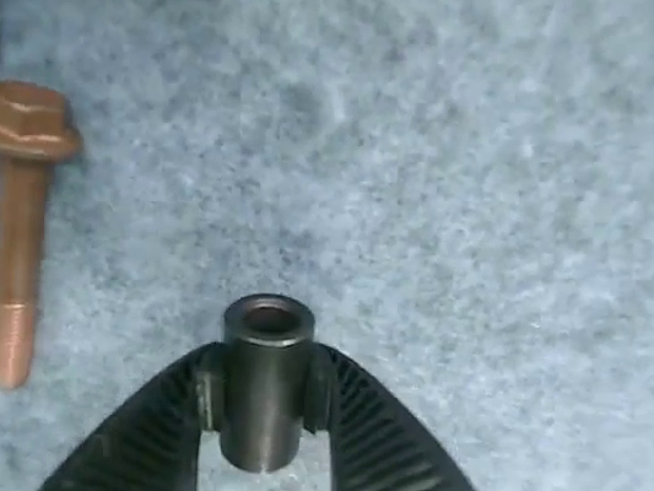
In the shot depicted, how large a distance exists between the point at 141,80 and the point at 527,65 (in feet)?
0.26

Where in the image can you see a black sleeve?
(266, 334)

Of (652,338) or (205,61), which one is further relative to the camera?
(652,338)

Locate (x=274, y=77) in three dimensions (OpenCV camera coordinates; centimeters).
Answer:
(-1.1, -3.4, 11.5)

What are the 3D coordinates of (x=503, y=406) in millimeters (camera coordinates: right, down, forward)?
(48, 44, 150)

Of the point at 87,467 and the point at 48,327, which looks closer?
the point at 87,467

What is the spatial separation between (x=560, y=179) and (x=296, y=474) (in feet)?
0.35

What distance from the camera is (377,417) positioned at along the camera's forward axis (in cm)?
10.1

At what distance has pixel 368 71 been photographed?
0.12 metres

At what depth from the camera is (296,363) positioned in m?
0.11

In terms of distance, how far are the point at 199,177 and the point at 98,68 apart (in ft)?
0.10

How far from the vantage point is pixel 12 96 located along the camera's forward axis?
105 mm

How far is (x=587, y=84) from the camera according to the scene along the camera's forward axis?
11.5 cm

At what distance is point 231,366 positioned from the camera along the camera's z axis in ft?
0.37

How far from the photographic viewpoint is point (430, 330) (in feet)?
0.46

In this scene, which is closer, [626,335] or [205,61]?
[205,61]

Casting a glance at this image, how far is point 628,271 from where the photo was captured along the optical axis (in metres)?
0.13

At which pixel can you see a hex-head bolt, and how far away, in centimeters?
(19, 211), 11.7 centimeters

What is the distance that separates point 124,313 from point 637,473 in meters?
0.15
